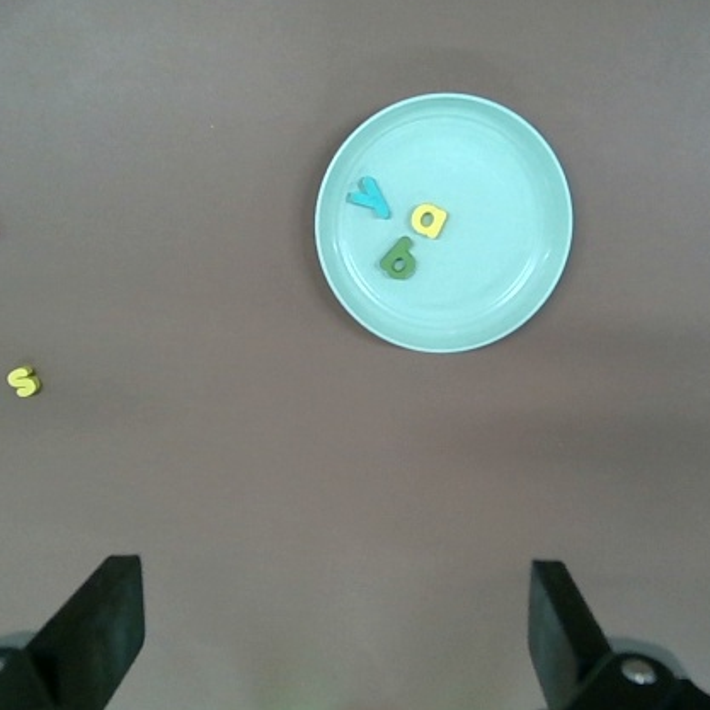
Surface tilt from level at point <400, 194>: 2°
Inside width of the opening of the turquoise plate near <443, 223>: 18.7 centimeters
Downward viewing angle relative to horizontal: 73°
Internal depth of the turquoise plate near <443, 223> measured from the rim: 2.1 centimeters
